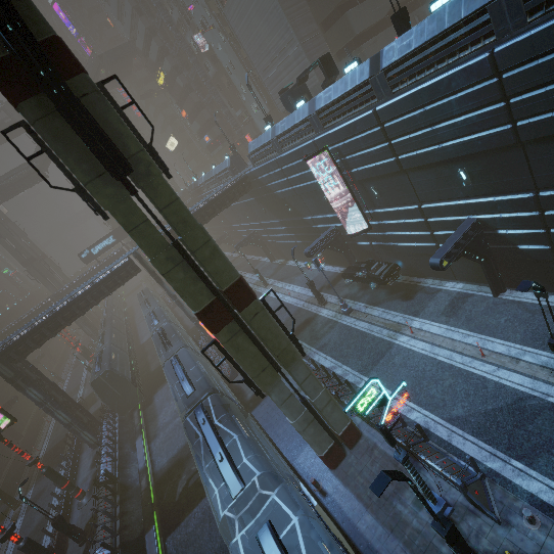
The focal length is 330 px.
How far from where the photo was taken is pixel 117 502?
23.1m

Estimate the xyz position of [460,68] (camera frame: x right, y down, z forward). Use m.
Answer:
(7.19, -8.14, 12.18)

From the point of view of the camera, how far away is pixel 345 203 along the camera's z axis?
954 inches

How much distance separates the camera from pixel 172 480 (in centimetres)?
2329

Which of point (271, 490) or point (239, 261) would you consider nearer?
point (271, 490)

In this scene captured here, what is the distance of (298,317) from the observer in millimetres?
28677

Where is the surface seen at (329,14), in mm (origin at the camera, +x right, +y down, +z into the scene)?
(5158, -25476, 30586)

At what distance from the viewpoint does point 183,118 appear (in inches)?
2563

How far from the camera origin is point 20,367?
29.9 metres

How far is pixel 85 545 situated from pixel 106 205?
22970 millimetres

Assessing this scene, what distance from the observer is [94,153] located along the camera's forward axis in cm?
994

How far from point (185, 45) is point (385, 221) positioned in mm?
43943

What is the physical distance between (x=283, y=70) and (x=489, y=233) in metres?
29.9

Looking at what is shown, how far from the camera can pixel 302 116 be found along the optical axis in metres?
22.0

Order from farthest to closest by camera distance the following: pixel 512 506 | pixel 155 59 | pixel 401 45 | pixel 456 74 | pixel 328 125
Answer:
pixel 155 59 → pixel 328 125 → pixel 401 45 → pixel 456 74 → pixel 512 506

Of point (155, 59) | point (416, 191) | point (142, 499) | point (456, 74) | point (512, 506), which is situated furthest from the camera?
point (155, 59)

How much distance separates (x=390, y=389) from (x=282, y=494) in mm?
7227

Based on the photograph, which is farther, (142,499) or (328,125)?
(142,499)

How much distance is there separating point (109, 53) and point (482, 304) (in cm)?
6781

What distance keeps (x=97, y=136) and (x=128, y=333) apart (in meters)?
47.2

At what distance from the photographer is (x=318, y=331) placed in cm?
2525

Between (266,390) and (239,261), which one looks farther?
(239,261)

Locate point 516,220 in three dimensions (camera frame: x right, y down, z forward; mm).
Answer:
(11141, -2644, 14615)
